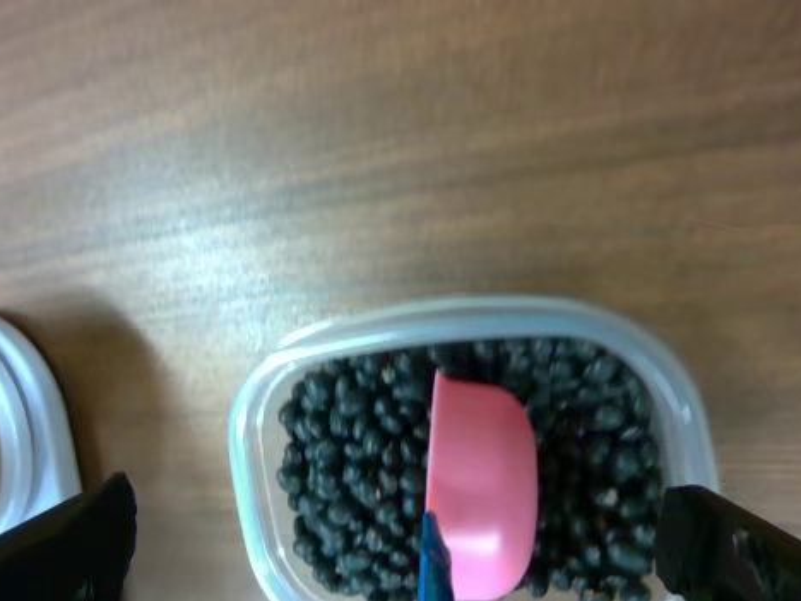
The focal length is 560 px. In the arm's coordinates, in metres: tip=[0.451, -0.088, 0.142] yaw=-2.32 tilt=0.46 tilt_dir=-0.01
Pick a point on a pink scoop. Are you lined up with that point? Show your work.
Pink scoop: pixel (481, 464)
Going straight down, the gripper lands at: (491, 395)
Offset right in the image ≈ 0.001 m
Offset up in the image ≈ -0.016 m
Image right, in the arm's axes = (cos(yaw), sin(yaw)) = (cos(-2.32), sin(-2.32)) = (-0.681, -0.732)
Image up, in the arm's axes = (-sin(yaw), cos(yaw)) = (0.732, -0.681)
Move = offset right × image right + offset up × image up = 0.001 × (-0.681, -0.732) + (-0.016) × (0.732, -0.681) = (-0.012, 0.010) m
Goal = tip + move = (0.451, -0.088) + (-0.012, 0.010) = (0.439, -0.078) m
Length of the move = √((-0.012)² + 0.010²) = 0.016 m
Lined up (within 0.02 m)? 0.016 < 0.02, so yes
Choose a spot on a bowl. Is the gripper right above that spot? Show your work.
Bowl: pixel (476, 317)
Going straight down, the gripper lands at: (491, 395)
Offset right in the image ≈ -0.004 m
Offset up in the image ≈ 0.025 m
Image right, in the arm's axes = (cos(yaw), sin(yaw)) = (cos(-2.32), sin(-2.32)) = (-0.681, -0.732)
Image up, in the arm's axes = (-sin(yaw), cos(yaw)) = (0.732, -0.681)
Move = offset right × image right + offset up × image up = -0.004 × (-0.681, -0.732) + 0.025 × (0.732, -0.681) = (0.021, -0.014) m
Goal = tip + move = (0.451, -0.088) + (0.021, -0.014) = (0.472, -0.102) m
Length of the move = √(0.021² + (-0.014)²) = 0.025 m
Lined up (within 0.02 m)? 0.025 ≥ 0.02, so no
